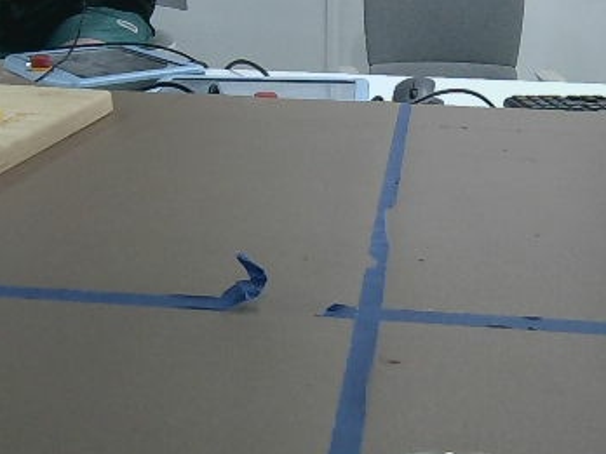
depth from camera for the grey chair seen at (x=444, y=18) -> approx. 2.170 m
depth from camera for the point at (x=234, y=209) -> approx. 0.449 m
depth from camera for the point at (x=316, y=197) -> approx. 0.468 m
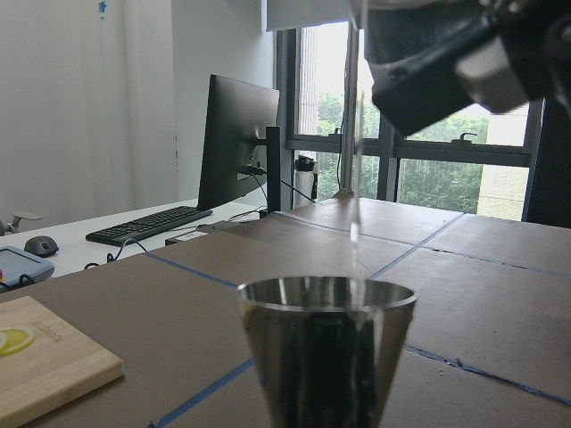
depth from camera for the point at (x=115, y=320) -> approx. 0.542 m
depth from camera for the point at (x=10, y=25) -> approx. 2.210 m
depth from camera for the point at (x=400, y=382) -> approx. 0.432 m
